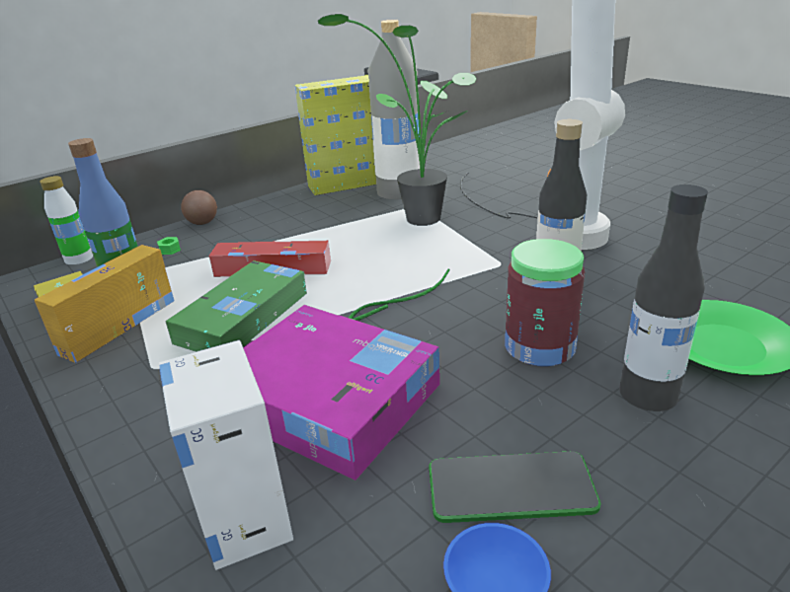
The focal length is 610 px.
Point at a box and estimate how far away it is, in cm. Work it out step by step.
Pixel: (237, 307)
Opposite edges: (183, 347), (296, 270)
Size in pixels = √((296 - 183)² + (347 - 270)²) = 137 px
Real size ≈ 18.7 cm
Depth = focal length · real size / size in pixels = 610 · 18.7 / 137 = 83.3 cm
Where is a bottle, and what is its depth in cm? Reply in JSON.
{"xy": [666, 307], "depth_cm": 57.3}
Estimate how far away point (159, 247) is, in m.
1.017
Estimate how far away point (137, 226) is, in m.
1.186
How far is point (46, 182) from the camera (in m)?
0.950
